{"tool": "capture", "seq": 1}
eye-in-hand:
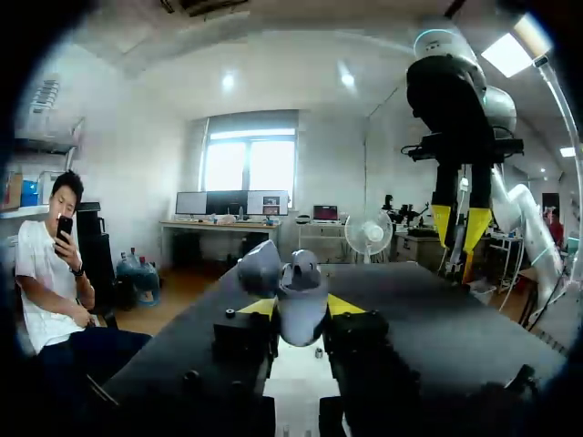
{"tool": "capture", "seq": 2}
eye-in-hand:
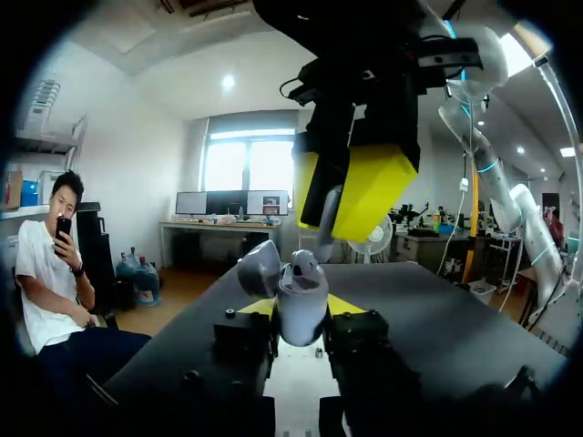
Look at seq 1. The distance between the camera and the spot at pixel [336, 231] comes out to 2.52 m.
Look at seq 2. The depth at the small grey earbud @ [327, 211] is 0.08 m.
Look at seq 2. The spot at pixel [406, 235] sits 1.52 m from the camera.
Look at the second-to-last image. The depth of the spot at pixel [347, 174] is 2.78 m.
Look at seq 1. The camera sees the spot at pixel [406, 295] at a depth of 0.39 m.
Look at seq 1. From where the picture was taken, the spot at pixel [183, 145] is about 2.60 m away.
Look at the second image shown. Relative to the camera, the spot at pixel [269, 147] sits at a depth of 2.86 m.
